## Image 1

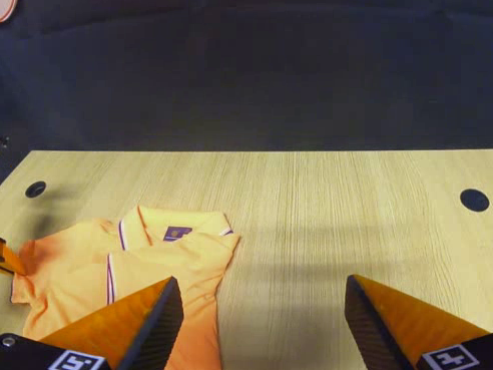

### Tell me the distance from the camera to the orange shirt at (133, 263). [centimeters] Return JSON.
{"estimate_cm": 44.3}

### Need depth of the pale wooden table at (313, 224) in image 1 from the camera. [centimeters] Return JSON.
{"estimate_cm": 47.3}

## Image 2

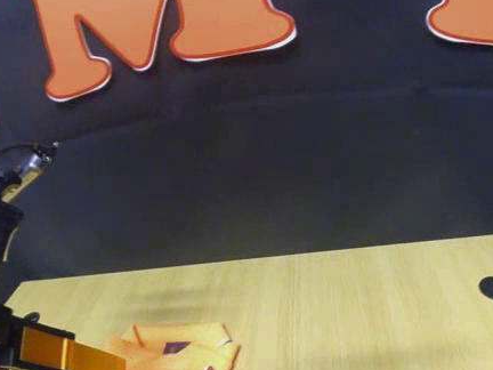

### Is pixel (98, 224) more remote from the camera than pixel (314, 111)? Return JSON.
{"estimate": true}

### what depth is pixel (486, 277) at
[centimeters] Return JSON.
{"estimate_cm": 46.1}

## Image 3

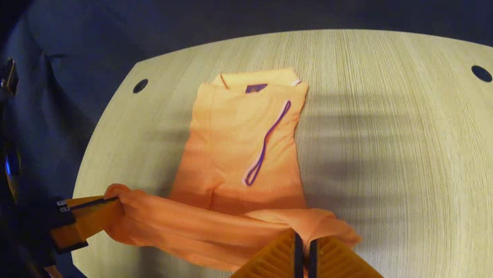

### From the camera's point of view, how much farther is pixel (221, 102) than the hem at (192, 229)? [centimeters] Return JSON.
{"estimate_cm": 21.6}

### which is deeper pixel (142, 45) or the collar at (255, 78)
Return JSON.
{"estimate": "pixel (142, 45)"}

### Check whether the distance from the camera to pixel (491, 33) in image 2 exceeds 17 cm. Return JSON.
{"estimate": true}

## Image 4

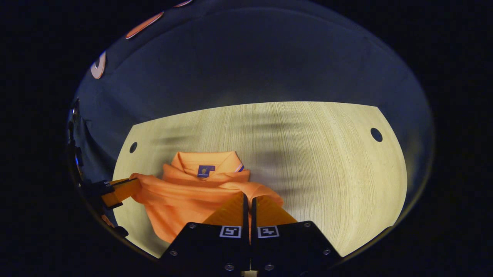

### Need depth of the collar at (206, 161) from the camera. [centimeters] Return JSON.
{"estimate_cm": 27.2}

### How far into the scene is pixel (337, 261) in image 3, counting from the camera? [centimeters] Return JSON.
{"estimate_cm": 9.3}

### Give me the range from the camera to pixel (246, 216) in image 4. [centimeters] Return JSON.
{"estimate_cm": 8.9}

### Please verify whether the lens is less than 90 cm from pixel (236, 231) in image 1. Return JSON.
{"estimate": true}

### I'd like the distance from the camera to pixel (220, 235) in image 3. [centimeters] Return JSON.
{"estimate_cm": 17.0}

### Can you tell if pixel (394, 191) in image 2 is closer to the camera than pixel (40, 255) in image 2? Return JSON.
{"estimate": true}

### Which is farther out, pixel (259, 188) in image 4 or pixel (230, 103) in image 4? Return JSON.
{"estimate": "pixel (230, 103) in image 4"}

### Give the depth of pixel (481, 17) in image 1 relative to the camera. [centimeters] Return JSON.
{"estimate_cm": 30.7}

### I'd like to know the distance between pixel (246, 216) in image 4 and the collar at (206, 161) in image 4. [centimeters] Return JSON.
{"estimate_cm": 20.7}

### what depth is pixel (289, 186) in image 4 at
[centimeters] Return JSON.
{"estimate_cm": 21.2}

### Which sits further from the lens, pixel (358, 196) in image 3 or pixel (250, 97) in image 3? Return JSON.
{"estimate": "pixel (250, 97) in image 3"}

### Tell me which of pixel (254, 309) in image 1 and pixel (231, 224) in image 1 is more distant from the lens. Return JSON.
{"estimate": "pixel (231, 224) in image 1"}

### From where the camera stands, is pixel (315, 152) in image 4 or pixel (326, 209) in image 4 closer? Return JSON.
{"estimate": "pixel (326, 209) in image 4"}

